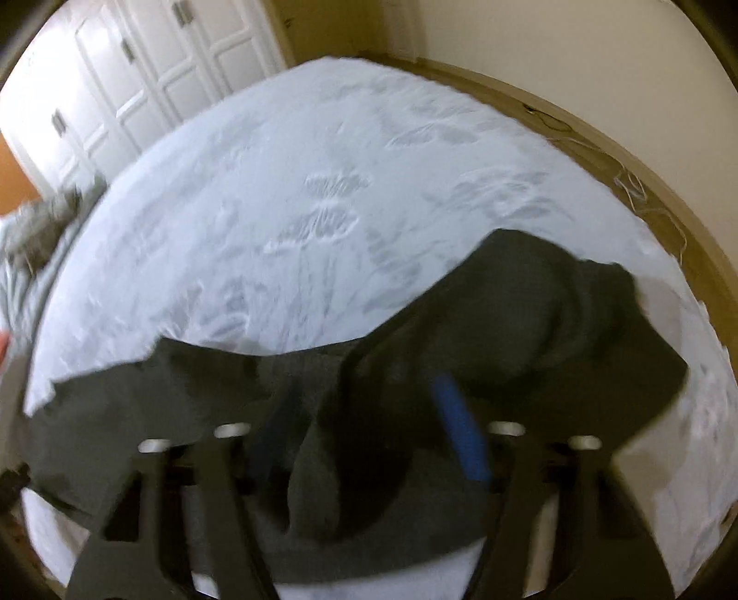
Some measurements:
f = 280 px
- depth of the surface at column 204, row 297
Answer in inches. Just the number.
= 8.6
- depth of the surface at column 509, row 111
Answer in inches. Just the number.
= 45.7
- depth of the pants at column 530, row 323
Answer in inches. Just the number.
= 5.2
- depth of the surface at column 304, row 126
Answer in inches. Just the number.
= 15.2
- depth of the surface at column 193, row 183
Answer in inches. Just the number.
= 15.3
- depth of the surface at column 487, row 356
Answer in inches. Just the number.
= 5.3
